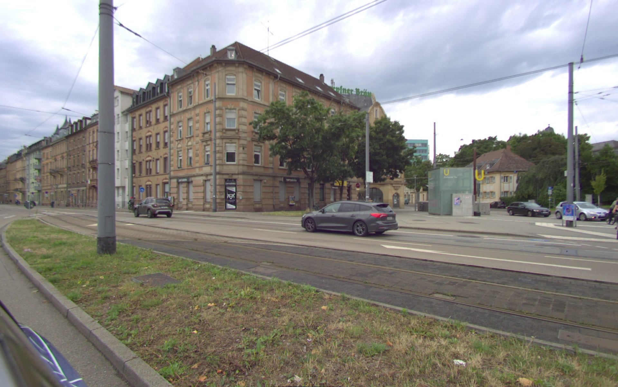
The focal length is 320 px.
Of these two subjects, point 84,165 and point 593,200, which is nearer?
point 593,200

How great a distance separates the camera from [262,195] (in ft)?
117

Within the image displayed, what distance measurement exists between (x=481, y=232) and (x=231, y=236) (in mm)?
11352

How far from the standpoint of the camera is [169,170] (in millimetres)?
40139

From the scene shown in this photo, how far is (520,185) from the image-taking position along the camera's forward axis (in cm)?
6004

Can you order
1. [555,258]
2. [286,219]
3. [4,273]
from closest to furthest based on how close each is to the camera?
[4,273] → [555,258] → [286,219]

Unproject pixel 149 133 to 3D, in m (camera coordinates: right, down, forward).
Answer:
(-21.33, -7.80, 44.13)

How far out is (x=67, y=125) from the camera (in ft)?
246

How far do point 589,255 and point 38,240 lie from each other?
16684mm

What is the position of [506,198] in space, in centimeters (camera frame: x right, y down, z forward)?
(4136, 115, 6565)

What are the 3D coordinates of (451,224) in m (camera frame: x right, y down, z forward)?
(8.59, 1.79, 18.68)

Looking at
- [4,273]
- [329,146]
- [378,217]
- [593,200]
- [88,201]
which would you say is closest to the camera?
[4,273]

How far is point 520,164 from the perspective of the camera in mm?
69735

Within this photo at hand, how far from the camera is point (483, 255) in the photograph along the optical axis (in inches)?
332

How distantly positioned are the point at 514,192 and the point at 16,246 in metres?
78.9

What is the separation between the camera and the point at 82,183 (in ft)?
204

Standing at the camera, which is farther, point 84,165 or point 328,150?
point 84,165

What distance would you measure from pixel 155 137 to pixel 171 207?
2134 centimetres

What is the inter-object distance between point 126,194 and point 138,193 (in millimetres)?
4076

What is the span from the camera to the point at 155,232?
1488 cm

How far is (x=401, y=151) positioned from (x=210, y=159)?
71.3 ft

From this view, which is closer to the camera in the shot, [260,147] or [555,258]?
[555,258]

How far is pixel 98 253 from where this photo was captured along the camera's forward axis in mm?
7812
